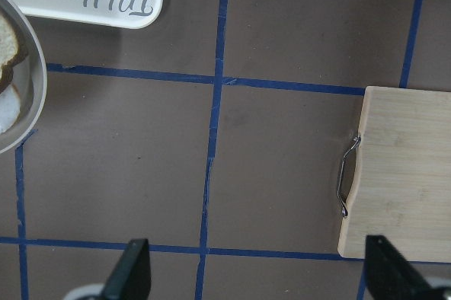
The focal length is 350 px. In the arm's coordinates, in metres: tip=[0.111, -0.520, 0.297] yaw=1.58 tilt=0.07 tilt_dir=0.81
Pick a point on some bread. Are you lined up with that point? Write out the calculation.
Bread: at (4, 49)
Going straight down, the gripper lands at: (227, 126)
Gap right in the image ≈ -0.204 m
Gap up in the image ≈ 0.097 m
Image right, in the arm's axes = (cos(yaw), sin(yaw)) = (cos(1.58), sin(1.58)) = (-0.009, 1.000)
Image up, in the arm's axes = (-sin(yaw), cos(yaw)) = (-1.000, -0.009)
Move = gap right × image right + gap up × image up = -0.204 × (-0.009, 1.000) + 0.097 × (-1.000, -0.009) = (-0.095, -0.205) m
New position = tip + move = (0.111, -0.520) + (-0.095, -0.205) = (0.016, -0.725) m
Distance to move = √((-0.095)² + (-0.205)²) = 0.226 m
Lined up (within 0.02 m)? 0.226 ≥ 0.02, so no
